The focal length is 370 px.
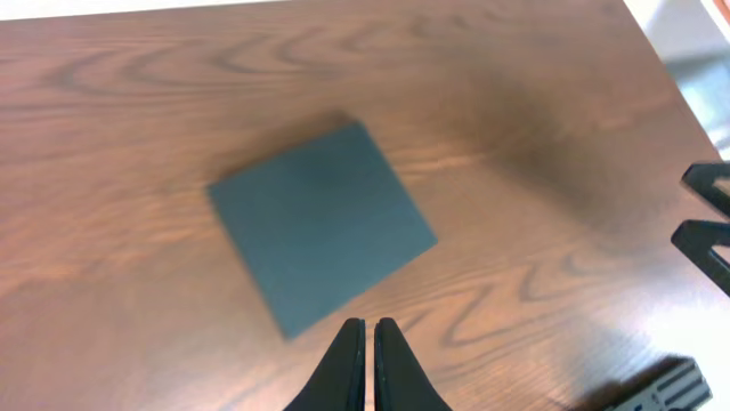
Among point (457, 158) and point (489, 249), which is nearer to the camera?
point (489, 249)

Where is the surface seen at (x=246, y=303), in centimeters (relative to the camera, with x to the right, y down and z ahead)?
(-14.6, 11.7, 44.5)

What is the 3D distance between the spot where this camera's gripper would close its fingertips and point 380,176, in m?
0.358

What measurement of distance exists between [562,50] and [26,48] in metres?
0.868

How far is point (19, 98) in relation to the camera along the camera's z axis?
17.74 inches

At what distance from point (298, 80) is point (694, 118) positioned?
0.812 metres

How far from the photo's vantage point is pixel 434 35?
0.651 meters

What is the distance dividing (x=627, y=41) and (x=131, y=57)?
0.940 m

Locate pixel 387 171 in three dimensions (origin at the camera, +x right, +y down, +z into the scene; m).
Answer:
(0.023, -0.041, 0.450)

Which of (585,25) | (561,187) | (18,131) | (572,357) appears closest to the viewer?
(18,131)

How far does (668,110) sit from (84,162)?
1.021m

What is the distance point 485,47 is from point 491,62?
32 millimetres

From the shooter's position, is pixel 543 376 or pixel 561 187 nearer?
pixel 543 376

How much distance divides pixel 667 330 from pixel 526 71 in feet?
1.621

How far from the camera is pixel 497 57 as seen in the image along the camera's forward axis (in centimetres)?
67.5

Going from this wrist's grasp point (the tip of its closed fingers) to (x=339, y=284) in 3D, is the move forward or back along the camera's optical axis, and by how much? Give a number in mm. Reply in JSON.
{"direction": "forward", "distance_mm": 299}

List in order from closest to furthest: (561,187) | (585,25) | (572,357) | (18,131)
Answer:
(18,131) < (572,357) < (561,187) < (585,25)

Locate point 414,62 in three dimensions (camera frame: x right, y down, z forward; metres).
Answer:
(0.078, -0.242, 0.623)

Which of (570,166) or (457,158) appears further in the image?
(570,166)

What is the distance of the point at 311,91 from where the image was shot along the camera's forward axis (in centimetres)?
55.6

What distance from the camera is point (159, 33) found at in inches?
20.62

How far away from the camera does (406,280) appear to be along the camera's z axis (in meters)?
0.502

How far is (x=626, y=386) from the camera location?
1.755 feet

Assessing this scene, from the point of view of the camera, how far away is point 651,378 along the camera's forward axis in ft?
1.804

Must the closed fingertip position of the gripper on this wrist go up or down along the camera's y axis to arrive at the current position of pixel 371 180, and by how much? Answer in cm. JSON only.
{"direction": "up", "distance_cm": 6.3}

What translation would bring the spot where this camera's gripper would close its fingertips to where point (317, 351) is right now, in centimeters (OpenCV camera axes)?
(-6.0, 14.2, 35.2)

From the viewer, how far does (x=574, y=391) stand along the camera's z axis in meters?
0.513
